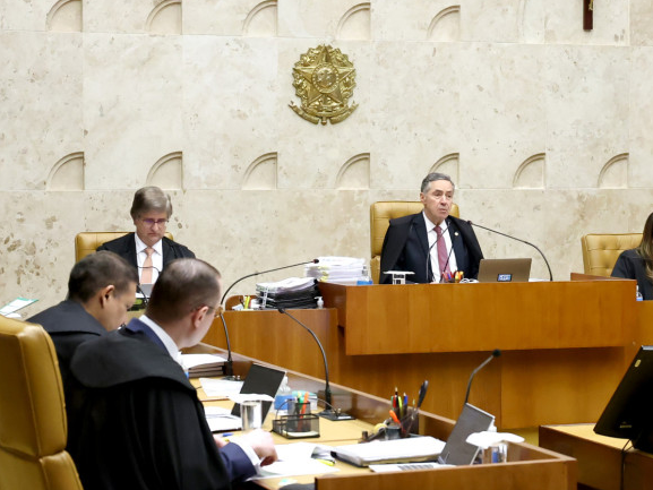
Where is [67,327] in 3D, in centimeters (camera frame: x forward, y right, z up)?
(342, -69, -22)

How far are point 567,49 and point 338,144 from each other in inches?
70.9

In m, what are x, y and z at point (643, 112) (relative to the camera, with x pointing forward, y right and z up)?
(8.98, 2.30, 0.96)

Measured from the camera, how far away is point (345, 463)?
323 centimetres

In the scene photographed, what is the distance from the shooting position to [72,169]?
815 cm

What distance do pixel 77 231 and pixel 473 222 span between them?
105 inches

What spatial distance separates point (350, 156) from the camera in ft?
28.0

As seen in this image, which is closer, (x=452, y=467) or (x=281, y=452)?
(x=452, y=467)

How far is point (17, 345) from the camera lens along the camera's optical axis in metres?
2.84

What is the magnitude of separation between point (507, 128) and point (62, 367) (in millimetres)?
5993

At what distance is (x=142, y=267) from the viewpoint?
21.1ft

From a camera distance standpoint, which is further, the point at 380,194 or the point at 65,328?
the point at 380,194

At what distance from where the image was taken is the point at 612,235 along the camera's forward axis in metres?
7.46

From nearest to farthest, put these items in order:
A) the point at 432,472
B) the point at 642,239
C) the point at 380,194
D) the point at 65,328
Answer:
the point at 432,472 → the point at 65,328 → the point at 642,239 → the point at 380,194

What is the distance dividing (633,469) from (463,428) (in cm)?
62

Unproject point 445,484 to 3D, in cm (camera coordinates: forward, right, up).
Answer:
(282, 27, -54)

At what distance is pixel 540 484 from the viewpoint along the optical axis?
9.42 feet

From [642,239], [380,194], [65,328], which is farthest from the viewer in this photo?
[380,194]

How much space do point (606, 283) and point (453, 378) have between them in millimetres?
917

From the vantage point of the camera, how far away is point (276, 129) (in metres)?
8.41

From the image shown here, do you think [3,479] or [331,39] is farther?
[331,39]

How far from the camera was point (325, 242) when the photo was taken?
852 cm

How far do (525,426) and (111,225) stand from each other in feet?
10.5
